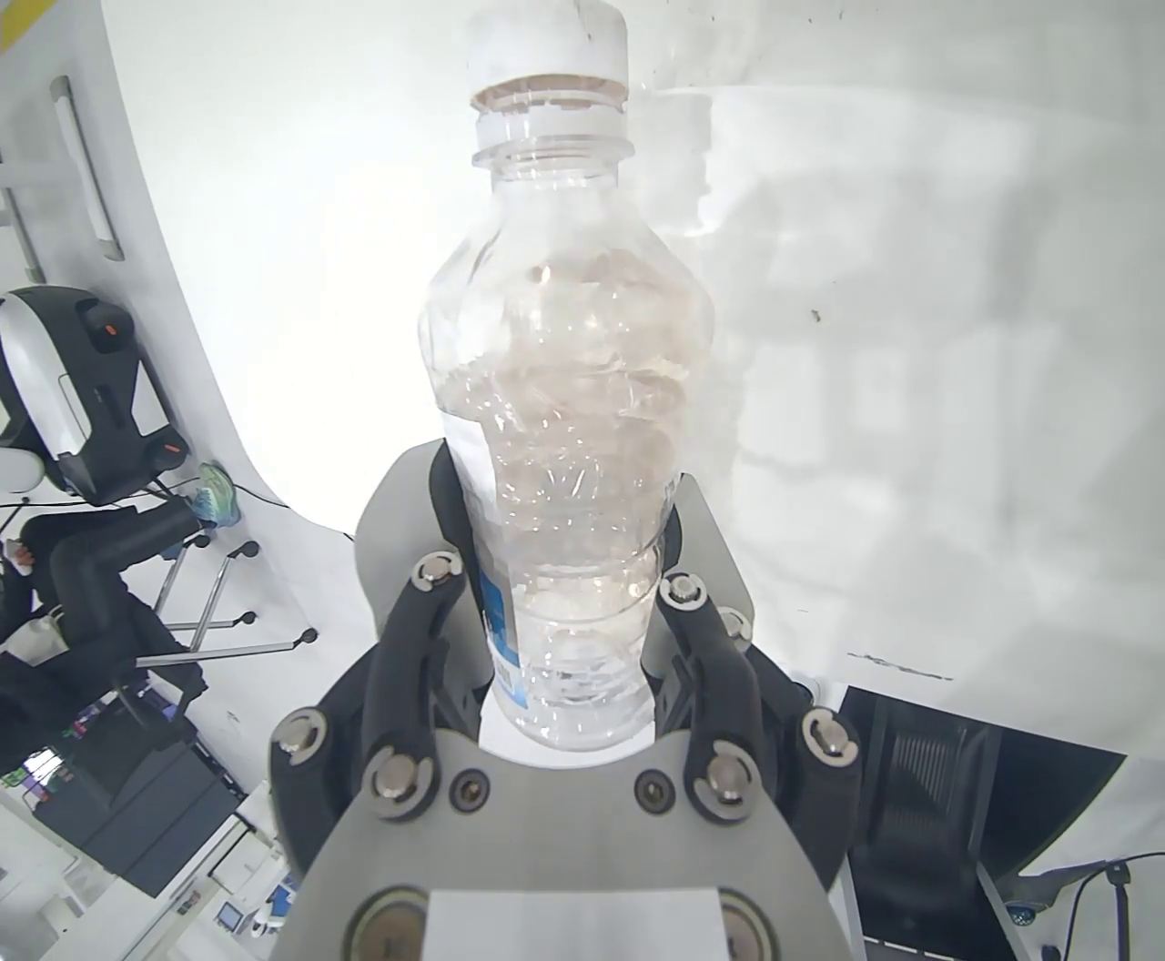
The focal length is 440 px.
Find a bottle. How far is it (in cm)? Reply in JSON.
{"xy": [564, 331], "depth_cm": 7.8}
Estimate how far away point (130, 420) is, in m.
1.263
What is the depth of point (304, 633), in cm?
180.6
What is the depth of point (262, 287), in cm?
19.3
